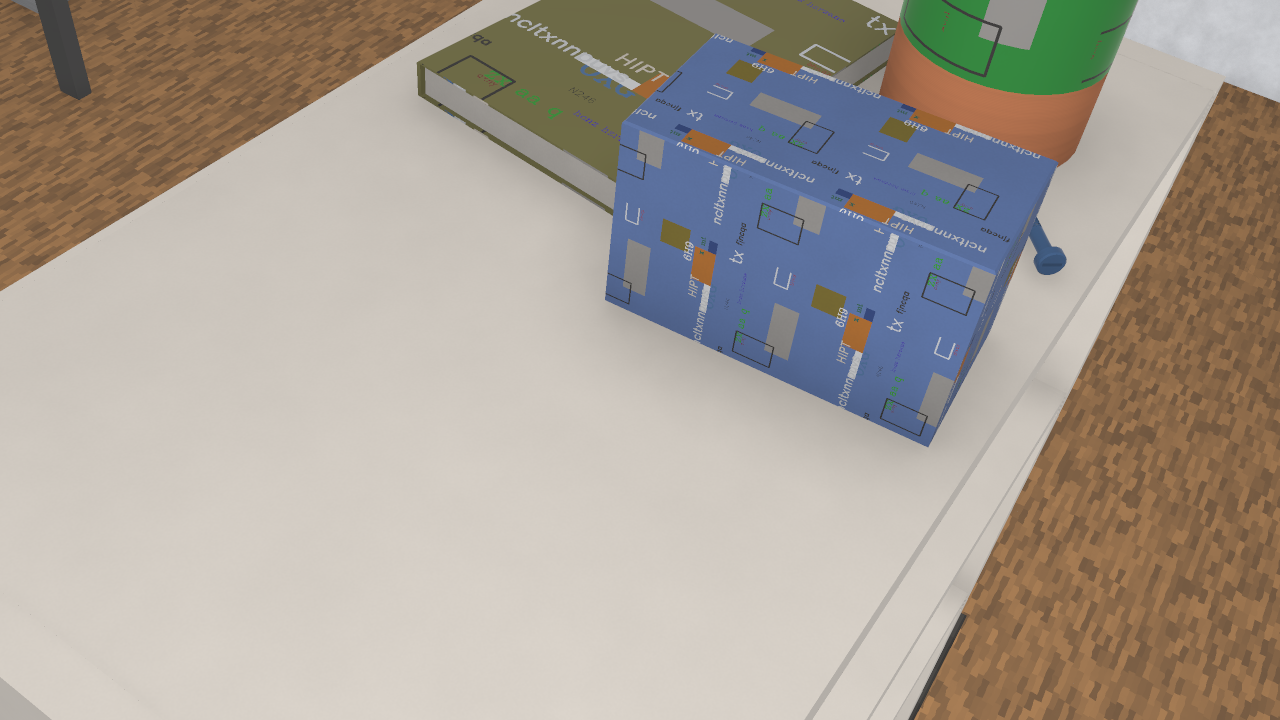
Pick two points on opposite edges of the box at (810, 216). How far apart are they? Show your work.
True size ≈ 9.8 cm
Edge pixels: (750, 365), (862, 88)
Size in the image = sqrt((862 - 750)^2 + (365 - 88)^2) = 299 px
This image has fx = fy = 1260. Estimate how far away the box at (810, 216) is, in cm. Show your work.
Depth = focal length * true size / size in the image = 1260 * 9.8 / 299 = 41.3 cm
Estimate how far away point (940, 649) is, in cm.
92.6
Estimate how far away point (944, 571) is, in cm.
63.1
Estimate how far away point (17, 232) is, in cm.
237.5
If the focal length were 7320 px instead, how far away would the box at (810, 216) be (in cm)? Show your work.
Depth = focal length * true size / size in the image = 7320 * 9.8 / 299 = 239.9 cm
